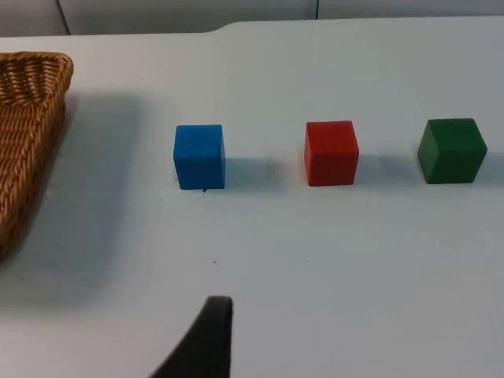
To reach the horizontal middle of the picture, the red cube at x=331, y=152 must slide left.
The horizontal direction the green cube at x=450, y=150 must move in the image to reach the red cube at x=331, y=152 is left.
